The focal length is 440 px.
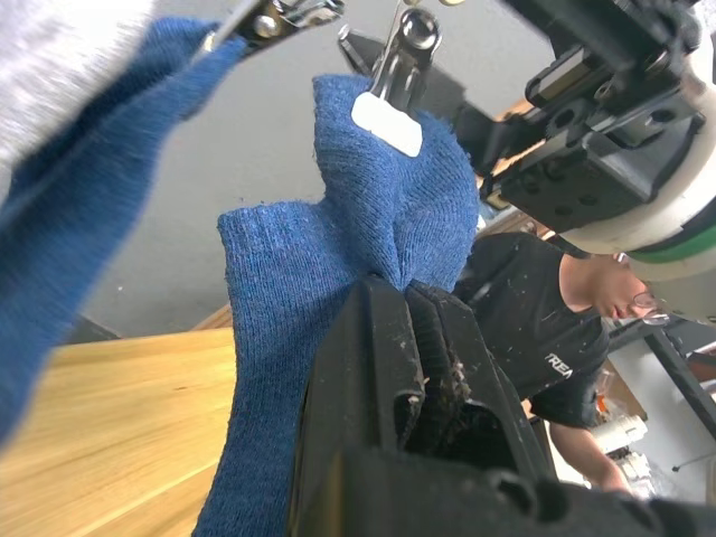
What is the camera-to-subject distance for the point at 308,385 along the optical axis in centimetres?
7.0

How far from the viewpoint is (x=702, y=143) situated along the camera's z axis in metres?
0.128

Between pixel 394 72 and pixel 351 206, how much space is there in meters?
0.044

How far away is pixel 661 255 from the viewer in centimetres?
14.5

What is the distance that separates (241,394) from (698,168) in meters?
0.139

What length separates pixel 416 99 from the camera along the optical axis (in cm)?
12.9

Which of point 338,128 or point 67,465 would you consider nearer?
point 338,128

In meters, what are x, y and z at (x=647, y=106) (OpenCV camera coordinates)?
(0.079, -0.044, 0.118)

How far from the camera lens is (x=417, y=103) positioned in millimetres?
129

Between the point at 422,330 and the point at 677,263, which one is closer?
the point at 422,330

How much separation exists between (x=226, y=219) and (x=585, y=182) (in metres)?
0.104

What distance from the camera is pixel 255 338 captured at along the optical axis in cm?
10.3

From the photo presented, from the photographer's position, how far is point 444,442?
2.54 inches

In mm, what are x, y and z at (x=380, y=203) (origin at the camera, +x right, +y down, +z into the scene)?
(6, -16, 110)

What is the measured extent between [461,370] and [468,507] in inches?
0.93

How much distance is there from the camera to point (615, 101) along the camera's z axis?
0.122 metres

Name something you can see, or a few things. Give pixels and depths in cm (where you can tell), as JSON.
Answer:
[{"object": "person", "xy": [558, 326], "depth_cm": 93.6}, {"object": "blue sock", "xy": [66, 213]}]

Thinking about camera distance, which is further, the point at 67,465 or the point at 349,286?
the point at 67,465
